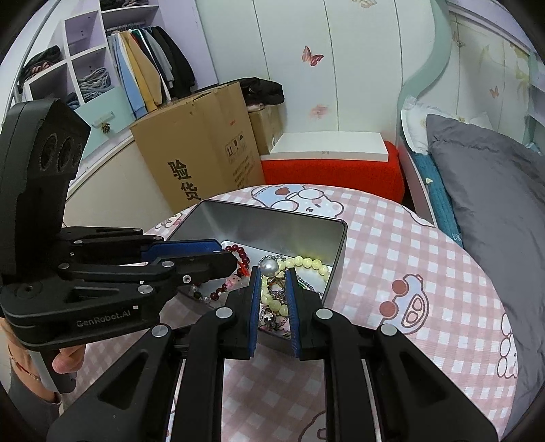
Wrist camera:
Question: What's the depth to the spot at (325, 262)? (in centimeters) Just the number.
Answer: 19.4

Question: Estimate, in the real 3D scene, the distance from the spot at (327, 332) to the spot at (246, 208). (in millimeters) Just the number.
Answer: 134

